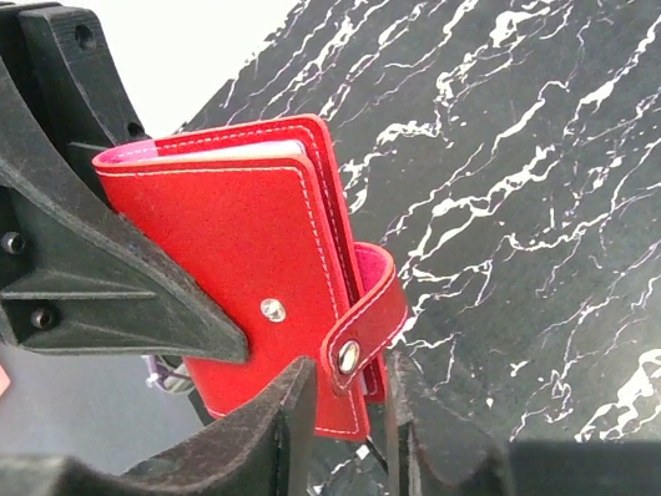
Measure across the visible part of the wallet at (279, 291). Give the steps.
Real size ≈ 11.1 cm
Edges: (203, 131), (349, 439)
Size in the image = sqrt((349 - 203)^2 + (439 - 131)^2) = 341 px
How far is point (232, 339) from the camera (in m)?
0.178
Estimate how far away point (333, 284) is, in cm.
15.7
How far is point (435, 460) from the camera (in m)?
0.071
